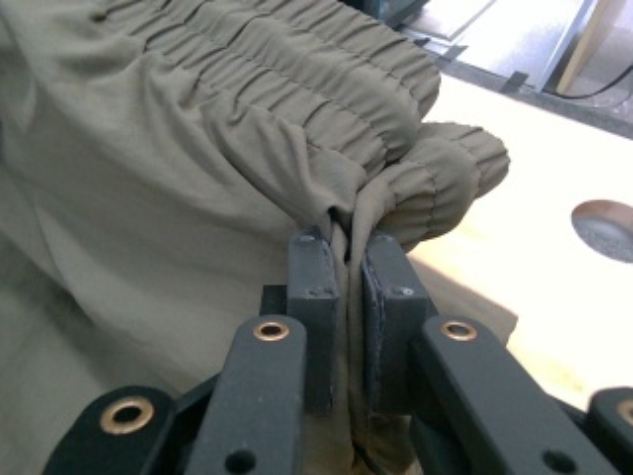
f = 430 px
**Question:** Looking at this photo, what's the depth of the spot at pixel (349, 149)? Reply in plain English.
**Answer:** 12.0 cm.

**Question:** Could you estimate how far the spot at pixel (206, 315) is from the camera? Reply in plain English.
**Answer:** 13.7 cm, roughly.

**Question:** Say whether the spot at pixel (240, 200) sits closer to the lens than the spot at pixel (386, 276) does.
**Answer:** no

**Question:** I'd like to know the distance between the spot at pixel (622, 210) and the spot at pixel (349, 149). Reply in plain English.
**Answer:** Estimated: 22.8 cm.

